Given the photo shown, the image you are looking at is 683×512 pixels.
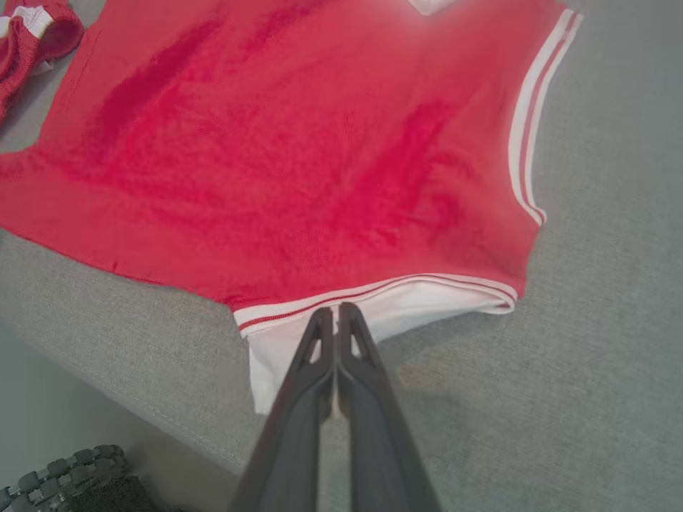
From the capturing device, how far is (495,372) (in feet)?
0.640

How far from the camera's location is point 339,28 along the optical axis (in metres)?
0.261

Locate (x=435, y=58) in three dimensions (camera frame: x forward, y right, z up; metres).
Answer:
(0.240, 0.064, 0.136)

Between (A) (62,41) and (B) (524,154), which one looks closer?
(B) (524,154)

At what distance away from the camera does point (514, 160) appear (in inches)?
8.36

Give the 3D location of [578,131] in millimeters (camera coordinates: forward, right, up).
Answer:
(226, 152, 80)

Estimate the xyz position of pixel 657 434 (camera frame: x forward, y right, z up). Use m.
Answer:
(0.180, 0.164, -0.093)

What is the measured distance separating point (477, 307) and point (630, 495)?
123mm

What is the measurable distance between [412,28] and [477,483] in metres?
0.296

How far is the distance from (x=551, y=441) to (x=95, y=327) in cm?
30.4

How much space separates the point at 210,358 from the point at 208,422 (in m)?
0.041

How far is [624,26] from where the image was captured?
254 millimetres

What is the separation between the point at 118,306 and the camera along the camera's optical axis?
246mm

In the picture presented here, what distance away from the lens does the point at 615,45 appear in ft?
0.814

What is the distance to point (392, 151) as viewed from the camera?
0.720ft

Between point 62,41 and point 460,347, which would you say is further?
point 62,41

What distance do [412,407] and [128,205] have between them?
9.07 inches

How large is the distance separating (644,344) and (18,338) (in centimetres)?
43.8

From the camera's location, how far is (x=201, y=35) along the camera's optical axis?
0.273m

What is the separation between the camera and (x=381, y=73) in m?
0.241

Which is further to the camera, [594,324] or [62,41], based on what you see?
[62,41]
